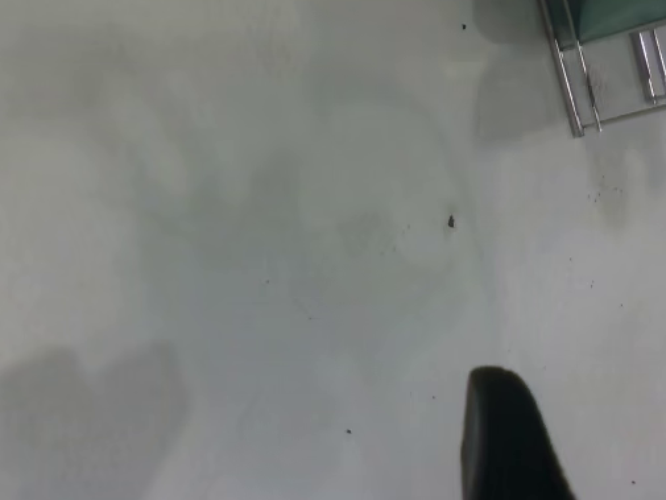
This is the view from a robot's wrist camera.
Q1. Estimate depth: the spot at (423,62).
[A] 17.0 cm [B] 29.5 cm
A1. [B] 29.5 cm

Q2. how far apart the spot at (423,62) and the spot at (493,177)
[A] 1.4 cm [B] 5.7 cm [C] 11.5 cm [D] 2.8 cm
A2. [B] 5.7 cm

Q3. Looking at this photo, what's the depth of the spot at (603,170)?
[A] 67.6 cm [B] 38.8 cm
A3. [B] 38.8 cm

Q4. What's the as-the-crow-flies distance from the spot at (161,160) to the spot at (646,436)?
[A] 29.8 cm [B] 14.9 cm
A4. [A] 29.8 cm

Q5. closer one? the spot at (493,177) / the spot at (646,436)
[A] the spot at (646,436) [B] the spot at (493,177)
A5. [B] the spot at (493,177)

Q6. please estimate depth for the spot at (161,160)
[A] 112.7 cm [B] 64.5 cm [C] 21.1 cm [D] 36.9 cm
A6. [C] 21.1 cm

Q7. Measure how far the spot at (276,408) and the spot at (603,170) are from each other.
[A] 22.8 cm [B] 15.2 cm [C] 10.2 cm [D] 34.0 cm
A7. [A] 22.8 cm

